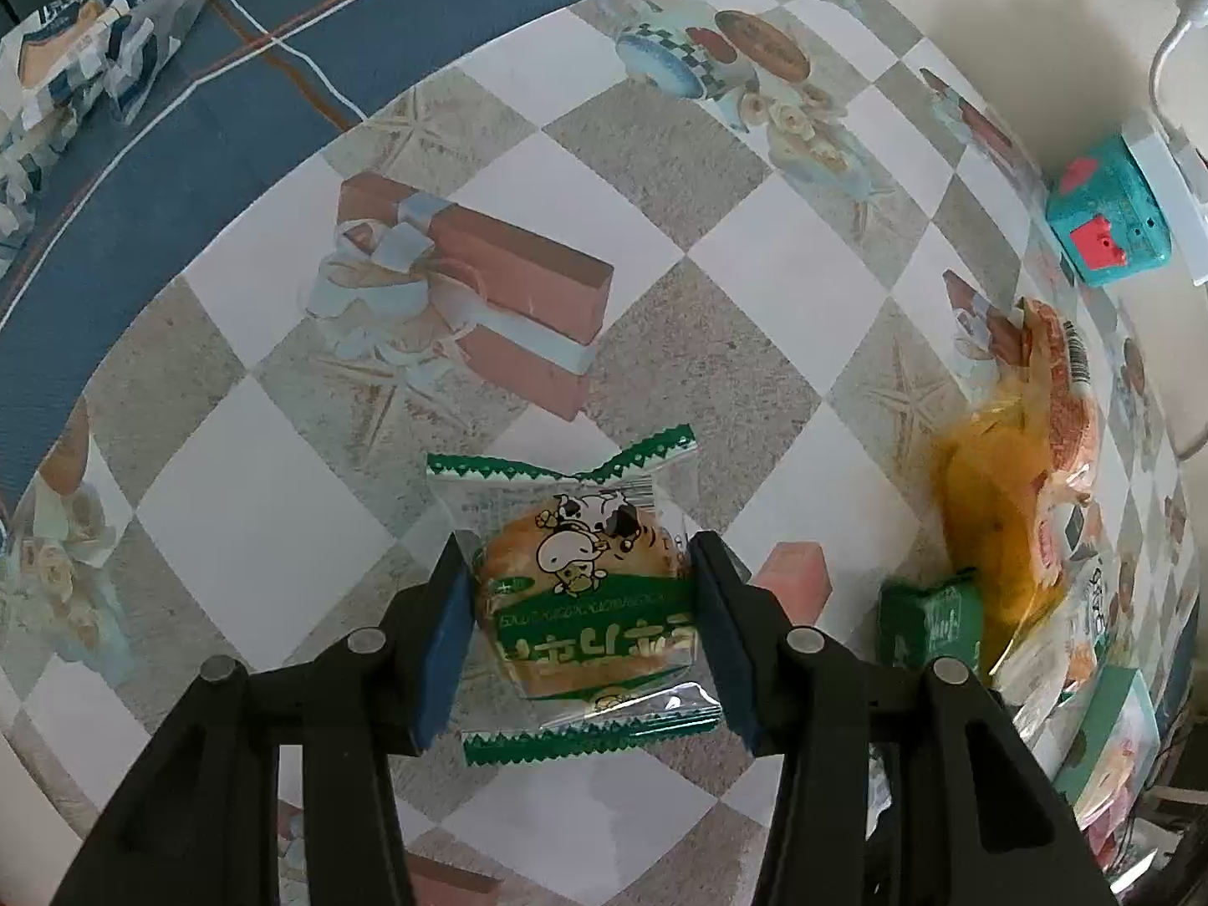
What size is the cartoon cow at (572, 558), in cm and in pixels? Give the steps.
Actual size ≈ 1.4 cm
Endpoints: (572, 527), (572, 596)
Apparent size = 596 − 527 = 69 px
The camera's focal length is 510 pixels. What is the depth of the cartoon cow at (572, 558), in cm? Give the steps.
Depth = focal length × actual size ÷ apparent size = 510 × 1.4 ÷ 69 = 10.3 cm
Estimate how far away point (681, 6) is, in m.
0.18
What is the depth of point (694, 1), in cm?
18.5
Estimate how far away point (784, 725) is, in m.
0.06
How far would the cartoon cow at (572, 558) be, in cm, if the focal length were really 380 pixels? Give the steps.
Depth = focal length × actual size ÷ apparent size = 380 × 1.4 ÷ 69 = 7.7 cm
